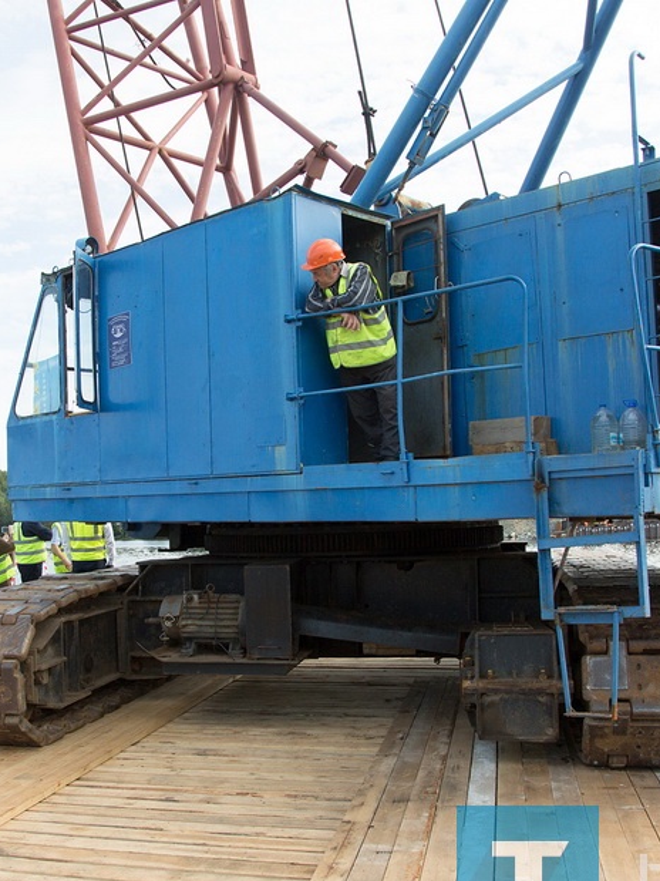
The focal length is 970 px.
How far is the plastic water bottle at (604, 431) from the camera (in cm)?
549.6
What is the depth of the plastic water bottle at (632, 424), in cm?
552.0
